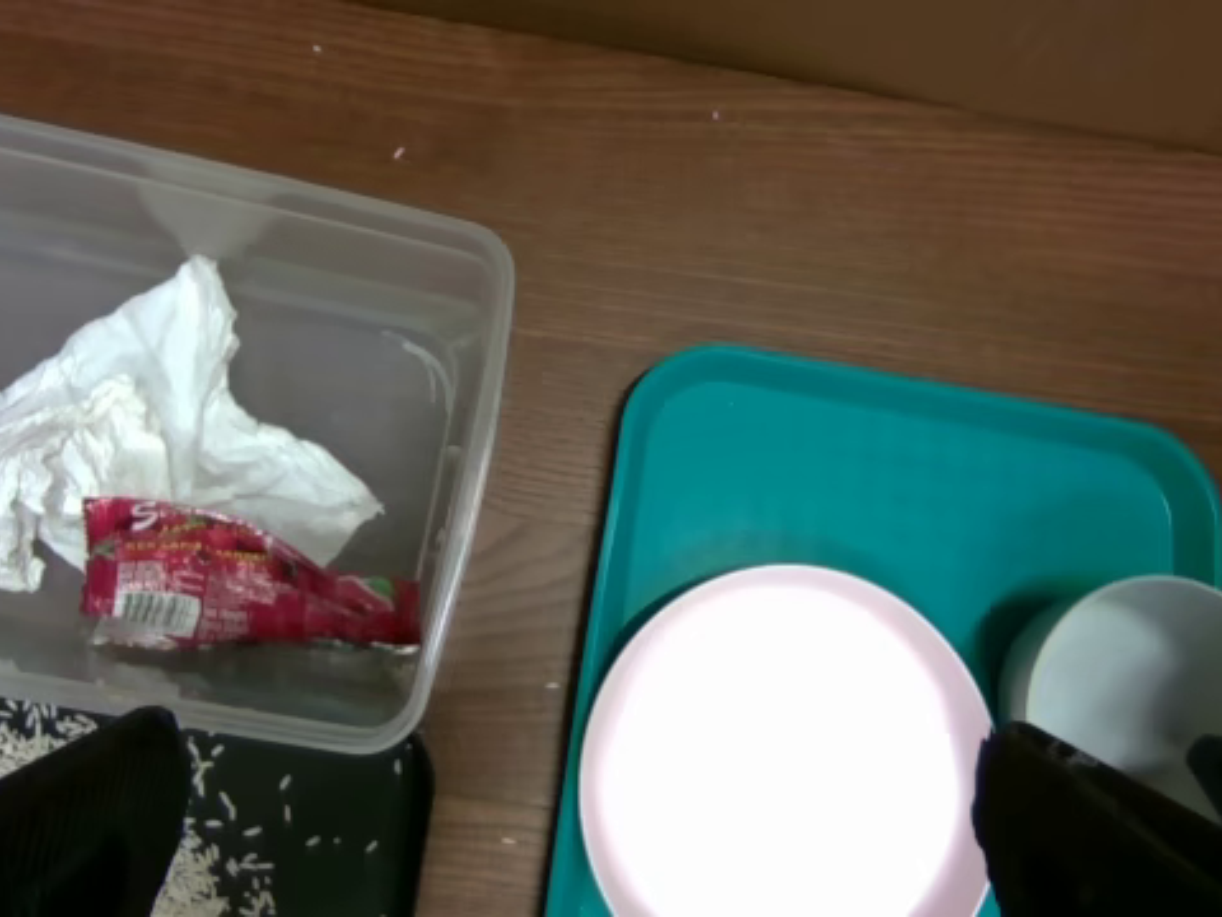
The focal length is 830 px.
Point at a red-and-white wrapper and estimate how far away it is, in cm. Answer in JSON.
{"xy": [194, 582], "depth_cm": 32.7}
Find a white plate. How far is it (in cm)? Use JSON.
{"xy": [790, 722], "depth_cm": 37.2}
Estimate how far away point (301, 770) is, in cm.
34.6
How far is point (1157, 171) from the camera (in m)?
0.456
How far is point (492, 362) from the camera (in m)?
0.291
